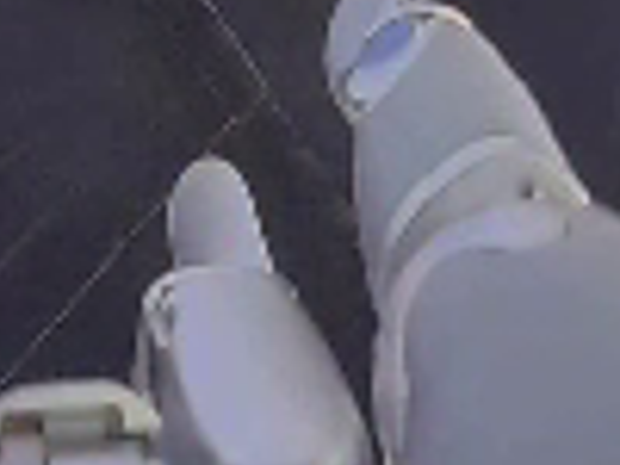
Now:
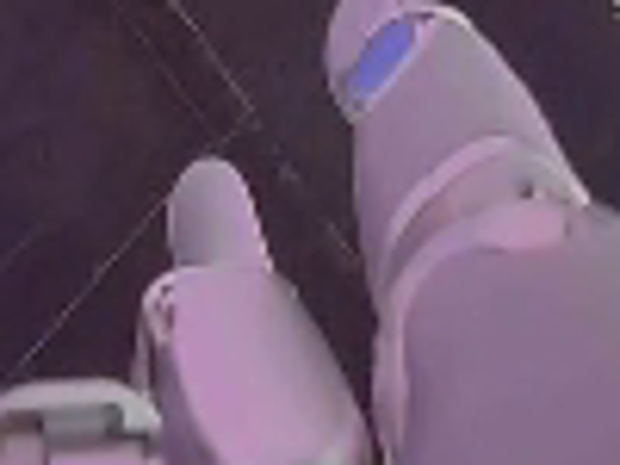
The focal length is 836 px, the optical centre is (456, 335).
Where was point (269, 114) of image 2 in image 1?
[285, 97]
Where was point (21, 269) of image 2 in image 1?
[41, 245]
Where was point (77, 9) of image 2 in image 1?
out of view
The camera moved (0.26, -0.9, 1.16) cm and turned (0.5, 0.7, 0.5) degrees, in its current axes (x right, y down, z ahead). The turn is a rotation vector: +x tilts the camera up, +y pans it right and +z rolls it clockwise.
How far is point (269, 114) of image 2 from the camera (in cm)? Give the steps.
Same point in image 1: (285, 97)
Lens distortion: too large to triangulate
Depth ~ 92.5 cm
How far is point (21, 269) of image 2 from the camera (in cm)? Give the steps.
Same point in image 1: (41, 245)
Lens distortion: too large to triangulate
Depth ~ 72.8 cm
